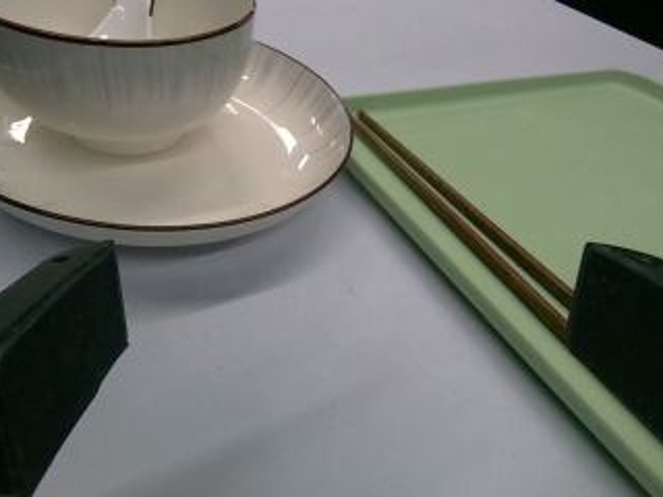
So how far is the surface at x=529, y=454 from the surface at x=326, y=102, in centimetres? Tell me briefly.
Taking depth into account, the surface at x=529, y=454 and the surface at x=326, y=102 are 18.6 cm apart.

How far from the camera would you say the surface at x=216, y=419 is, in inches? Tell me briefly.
In this image, the depth of the surface at x=216, y=419 is roughly 5.5 in.

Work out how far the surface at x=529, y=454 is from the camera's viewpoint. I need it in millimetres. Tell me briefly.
The surface at x=529, y=454 appears at a camera distance of 156 mm.

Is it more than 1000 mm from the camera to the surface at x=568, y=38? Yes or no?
No.

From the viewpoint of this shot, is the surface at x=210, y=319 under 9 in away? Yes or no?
Yes.

